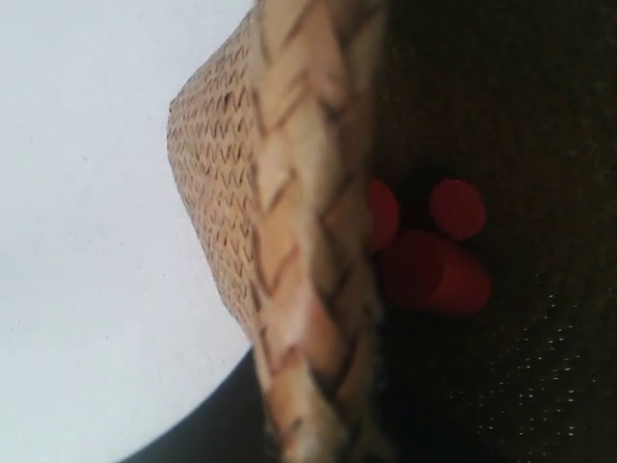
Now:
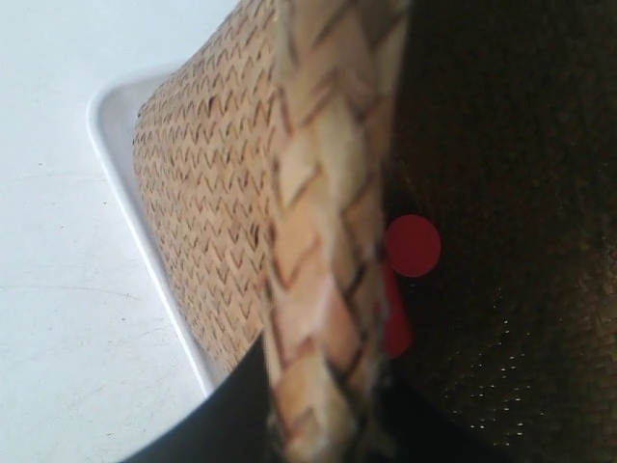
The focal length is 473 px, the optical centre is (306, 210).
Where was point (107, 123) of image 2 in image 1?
out of view
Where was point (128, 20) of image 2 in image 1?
out of view
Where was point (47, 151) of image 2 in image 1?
out of view
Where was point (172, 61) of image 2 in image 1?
out of view
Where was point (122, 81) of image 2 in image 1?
out of view
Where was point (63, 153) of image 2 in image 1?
out of view
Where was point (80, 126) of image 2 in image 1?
out of view
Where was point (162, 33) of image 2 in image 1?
out of view
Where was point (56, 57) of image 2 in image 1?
out of view
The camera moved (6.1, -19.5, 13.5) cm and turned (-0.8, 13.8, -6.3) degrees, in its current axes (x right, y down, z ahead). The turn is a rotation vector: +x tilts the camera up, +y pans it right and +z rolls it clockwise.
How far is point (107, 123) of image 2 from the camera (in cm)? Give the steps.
Same point in image 1: out of view, so can't triangulate
Depth by eye: about 30.6 cm
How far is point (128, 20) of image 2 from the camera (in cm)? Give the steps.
Same point in image 1: out of view, so can't triangulate
Depth by eye: about 32.9 cm
